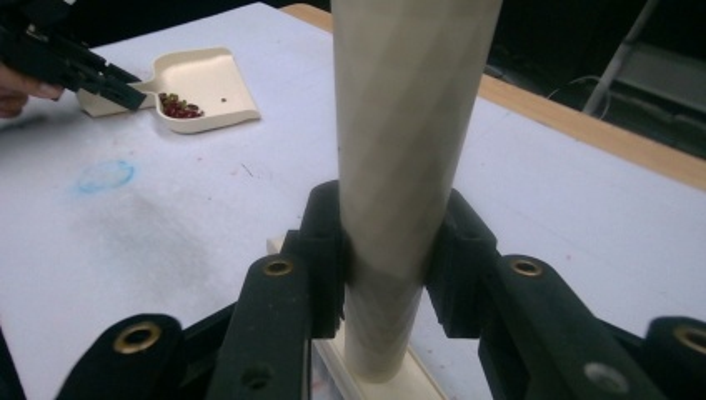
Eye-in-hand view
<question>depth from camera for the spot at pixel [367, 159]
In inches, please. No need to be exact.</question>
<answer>3 in.</answer>
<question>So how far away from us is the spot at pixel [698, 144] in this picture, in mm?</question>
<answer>1508 mm.</answer>
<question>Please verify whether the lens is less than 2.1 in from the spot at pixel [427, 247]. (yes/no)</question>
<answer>No.</answer>
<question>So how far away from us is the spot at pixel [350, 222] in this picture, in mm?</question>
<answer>82 mm.</answer>
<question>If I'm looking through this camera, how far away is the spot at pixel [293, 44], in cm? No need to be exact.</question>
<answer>55 cm.</answer>
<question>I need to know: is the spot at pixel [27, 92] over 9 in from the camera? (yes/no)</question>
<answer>Yes.</answer>
